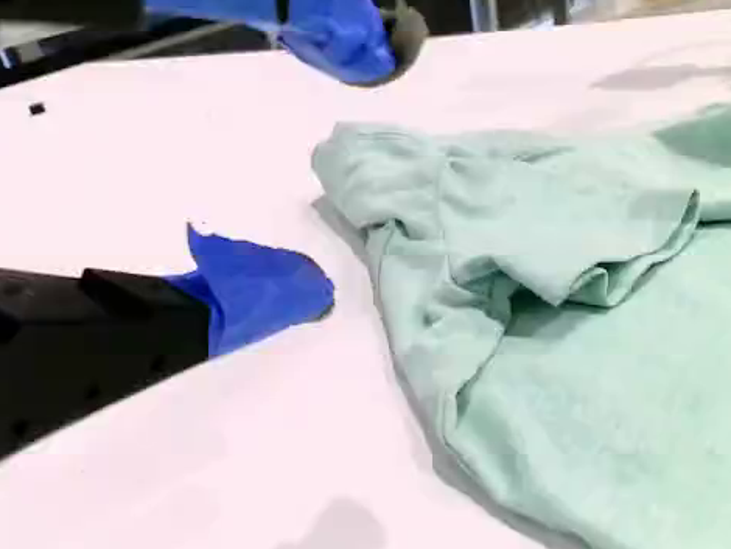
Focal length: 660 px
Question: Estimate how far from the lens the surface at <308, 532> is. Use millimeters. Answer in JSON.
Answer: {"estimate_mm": 124}

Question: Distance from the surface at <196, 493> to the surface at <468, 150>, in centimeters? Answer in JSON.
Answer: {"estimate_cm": 15.5}

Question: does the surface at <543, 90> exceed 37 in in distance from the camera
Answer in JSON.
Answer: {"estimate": false}

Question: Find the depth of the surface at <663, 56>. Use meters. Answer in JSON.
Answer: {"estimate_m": 0.396}

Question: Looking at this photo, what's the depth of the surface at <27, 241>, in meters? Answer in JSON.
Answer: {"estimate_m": 0.333}

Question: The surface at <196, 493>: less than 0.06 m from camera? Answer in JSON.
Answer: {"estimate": false}

